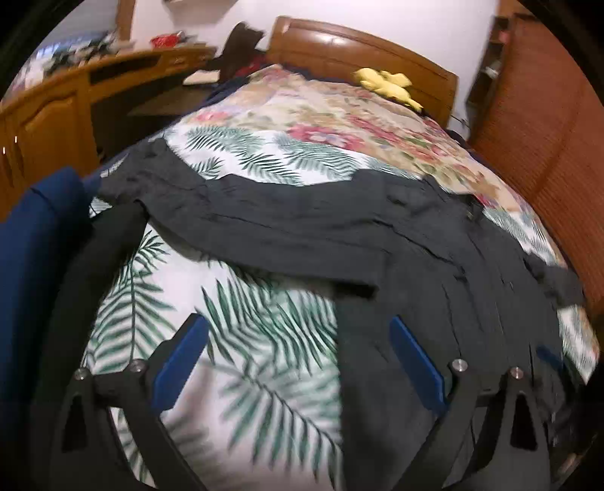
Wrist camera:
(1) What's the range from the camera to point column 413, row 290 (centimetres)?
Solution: 22.0 cm
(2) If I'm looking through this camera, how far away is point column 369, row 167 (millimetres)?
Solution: 447 mm
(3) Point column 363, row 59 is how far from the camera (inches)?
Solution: 46.0 in
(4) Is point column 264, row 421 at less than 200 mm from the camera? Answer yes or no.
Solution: yes
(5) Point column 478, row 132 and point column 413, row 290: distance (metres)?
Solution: 1.747 m
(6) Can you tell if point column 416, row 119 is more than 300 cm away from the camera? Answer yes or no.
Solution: no
